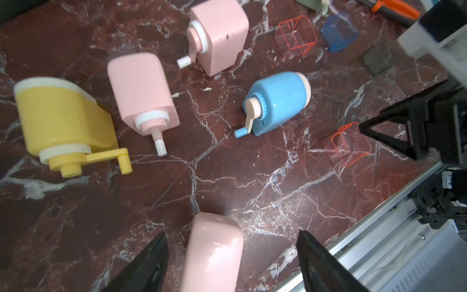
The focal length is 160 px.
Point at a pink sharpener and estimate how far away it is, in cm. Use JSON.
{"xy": [212, 253], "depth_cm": 15.4}
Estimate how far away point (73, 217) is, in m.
0.201
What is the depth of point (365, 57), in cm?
35.7
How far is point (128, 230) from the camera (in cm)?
21.1
